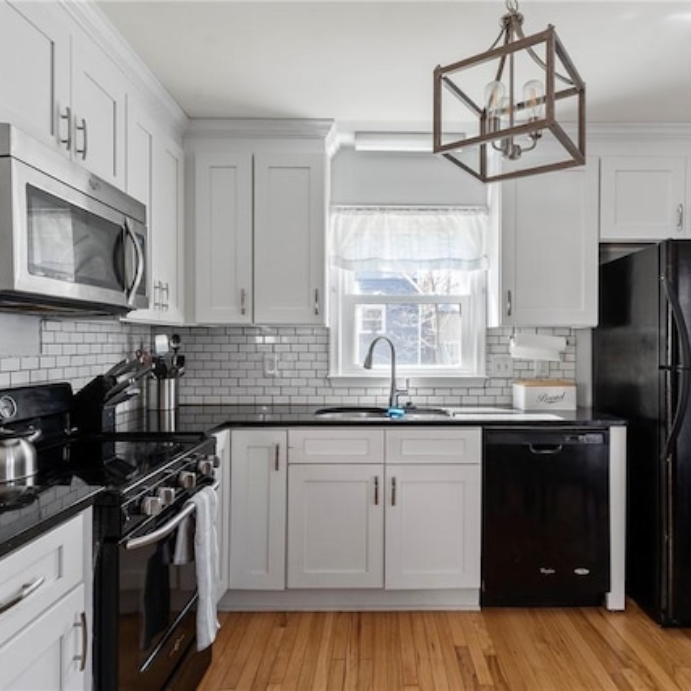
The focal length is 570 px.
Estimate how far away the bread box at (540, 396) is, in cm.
308.5
